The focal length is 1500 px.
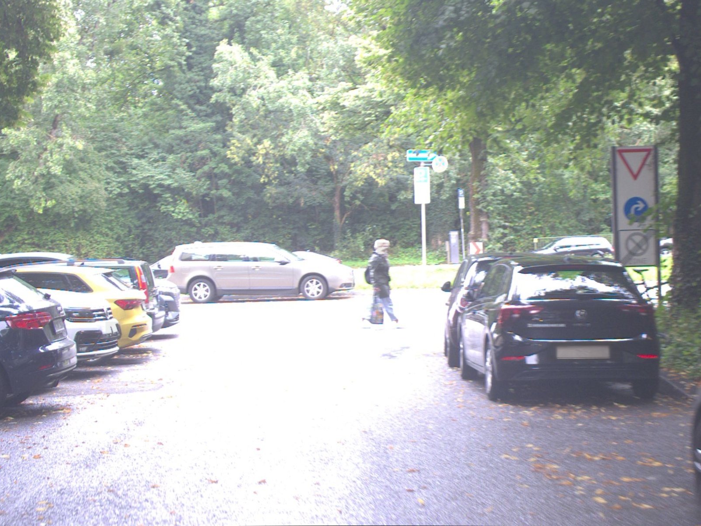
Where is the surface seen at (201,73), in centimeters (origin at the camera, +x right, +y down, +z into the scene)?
(-767, -966, 7728)

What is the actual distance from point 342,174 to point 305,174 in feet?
8.57

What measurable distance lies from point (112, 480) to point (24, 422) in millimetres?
4008

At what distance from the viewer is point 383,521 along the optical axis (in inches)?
320

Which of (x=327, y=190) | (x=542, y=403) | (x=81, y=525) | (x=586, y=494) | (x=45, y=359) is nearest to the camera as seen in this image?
(x=81, y=525)

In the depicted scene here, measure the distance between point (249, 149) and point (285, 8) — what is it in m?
7.87

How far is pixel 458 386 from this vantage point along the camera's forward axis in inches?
662

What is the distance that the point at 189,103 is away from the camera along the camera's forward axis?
77968mm

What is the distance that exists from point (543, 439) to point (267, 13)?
66.9 m

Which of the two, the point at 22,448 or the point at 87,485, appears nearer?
the point at 87,485

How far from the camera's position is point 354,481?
31.7 feet

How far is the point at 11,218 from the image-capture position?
73145 mm

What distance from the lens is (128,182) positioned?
7417 centimetres

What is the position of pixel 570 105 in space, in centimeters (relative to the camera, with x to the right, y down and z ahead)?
(391, -277, 2662)

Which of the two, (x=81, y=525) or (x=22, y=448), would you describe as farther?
(x=22, y=448)

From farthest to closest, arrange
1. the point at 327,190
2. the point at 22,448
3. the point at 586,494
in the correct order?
1. the point at 327,190
2. the point at 22,448
3. the point at 586,494

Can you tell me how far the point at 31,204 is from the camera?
235 feet

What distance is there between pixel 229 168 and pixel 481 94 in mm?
53092

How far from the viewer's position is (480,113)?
76.9 ft

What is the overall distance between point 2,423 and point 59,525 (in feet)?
18.3

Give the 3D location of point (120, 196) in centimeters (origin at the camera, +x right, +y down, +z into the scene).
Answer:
(-1108, -318, 7232)

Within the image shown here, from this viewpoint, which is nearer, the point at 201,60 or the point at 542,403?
the point at 542,403

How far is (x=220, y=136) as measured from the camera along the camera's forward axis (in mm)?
75978
